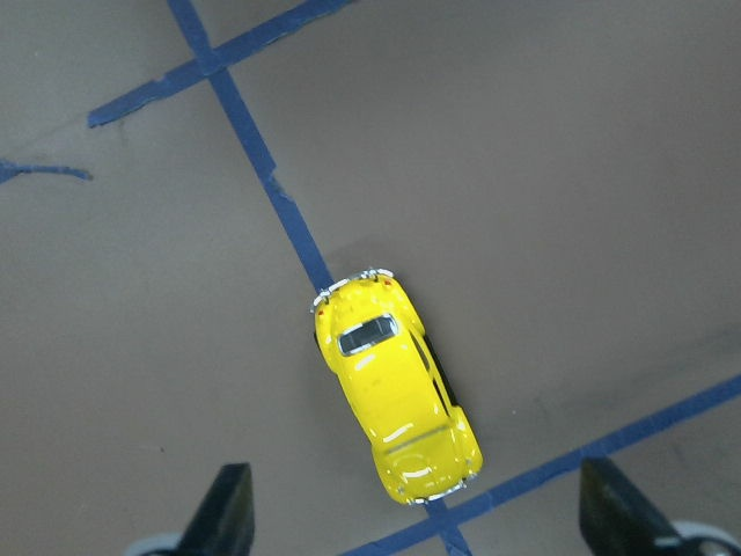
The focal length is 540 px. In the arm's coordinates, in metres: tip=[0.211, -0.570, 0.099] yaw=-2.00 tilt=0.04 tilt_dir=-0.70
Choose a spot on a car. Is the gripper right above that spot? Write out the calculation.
Car: pixel (374, 344)
Going straight down, the gripper lands at: (399, 401)
Offset right in the image ≈ -0.010 m
Offset up in the image ≈ 0.024 m
Image right, in the arm's axes = (cos(yaw), sin(yaw)) = (cos(-2.00), sin(-2.00)) = (-0.416, -0.909)
Image up, in the arm's axes = (-sin(yaw), cos(yaw)) = (0.909, -0.416)
Move = offset right * image right + offset up * image up = -0.010 * (-0.416, -0.909) + 0.024 * (0.909, -0.416) = (0.026, -0.001) m
Target = tip + move = (0.211, -0.570) + (0.026, -0.001) = (0.237, -0.571) m
Distance to move = sqrt(0.026^2 + (-0.001)^2) = 0.026 m
Lined up (within 0.02 m)? 0.026 >= 0.02, so no
